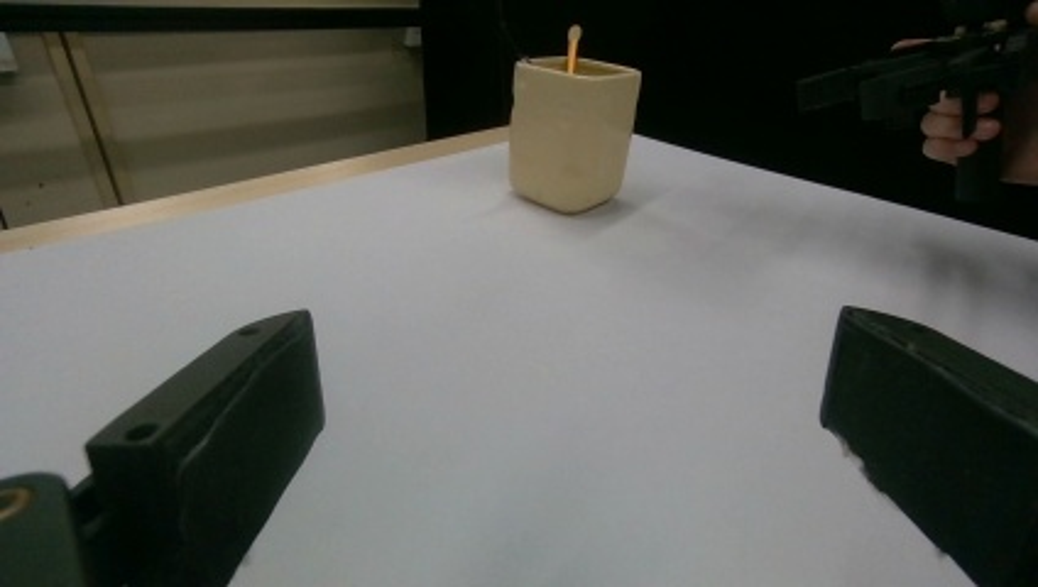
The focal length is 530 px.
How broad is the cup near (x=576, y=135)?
4.0 inches

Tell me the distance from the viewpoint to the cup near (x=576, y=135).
15.8 inches

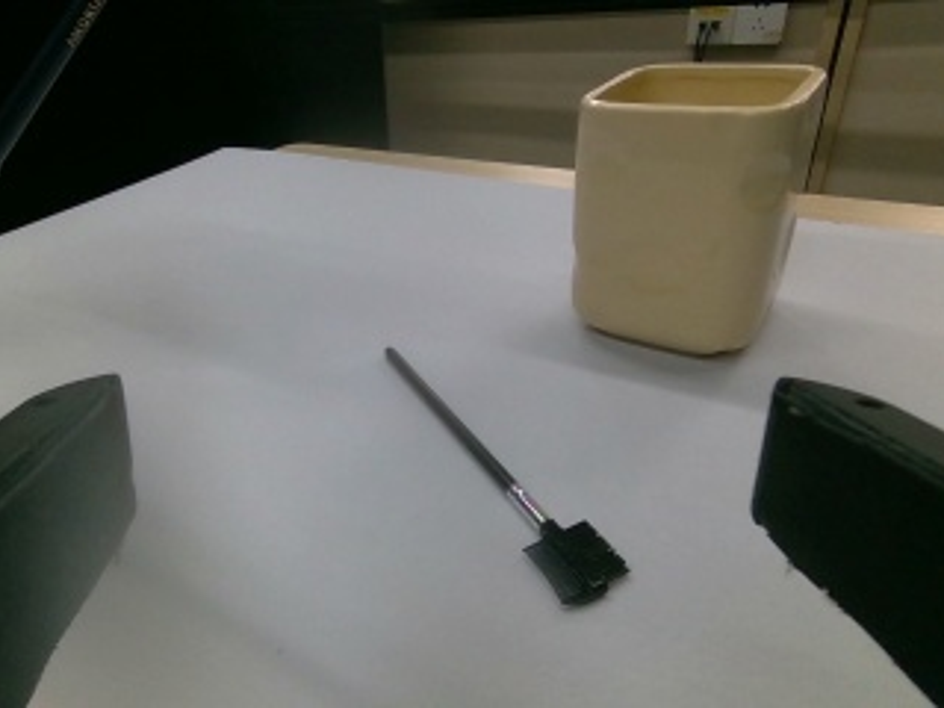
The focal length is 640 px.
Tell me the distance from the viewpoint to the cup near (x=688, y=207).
9.8 inches

